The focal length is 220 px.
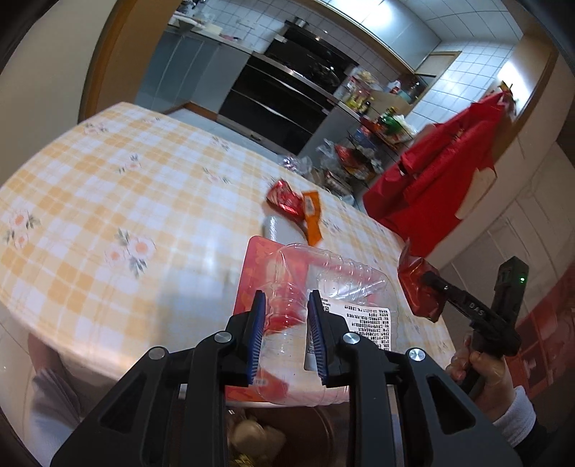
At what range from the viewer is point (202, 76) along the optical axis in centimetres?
153.3

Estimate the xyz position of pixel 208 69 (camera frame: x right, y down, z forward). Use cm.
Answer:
(-70.7, -155.0, 149.1)

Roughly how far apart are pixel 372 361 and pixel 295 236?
0.356 m

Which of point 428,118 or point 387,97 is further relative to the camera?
point 387,97

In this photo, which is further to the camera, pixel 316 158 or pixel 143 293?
pixel 316 158

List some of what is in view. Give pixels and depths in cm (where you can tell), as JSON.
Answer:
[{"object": "clear plastic lid", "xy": [280, 230]}, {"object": "small red wrapper", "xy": [283, 199], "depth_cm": 45.3}, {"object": "red card", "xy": [258, 273]}, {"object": "clear plastic clamshell container", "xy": [345, 287]}]

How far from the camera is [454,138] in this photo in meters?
0.659

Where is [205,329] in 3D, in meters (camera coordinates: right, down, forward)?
(-0.092, 0.104, 0.227)

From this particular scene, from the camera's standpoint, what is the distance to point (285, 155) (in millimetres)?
2127

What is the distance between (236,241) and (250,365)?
292 millimetres

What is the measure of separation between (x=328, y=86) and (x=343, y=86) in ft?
1.003

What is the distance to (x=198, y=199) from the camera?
1.172ft

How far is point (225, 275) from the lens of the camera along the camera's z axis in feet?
0.964

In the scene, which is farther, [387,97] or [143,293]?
[387,97]

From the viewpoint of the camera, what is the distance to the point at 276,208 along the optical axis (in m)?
0.477

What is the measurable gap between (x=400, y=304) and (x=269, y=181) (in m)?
0.473

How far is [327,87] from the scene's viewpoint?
182.0cm

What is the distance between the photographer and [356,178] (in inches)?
62.65
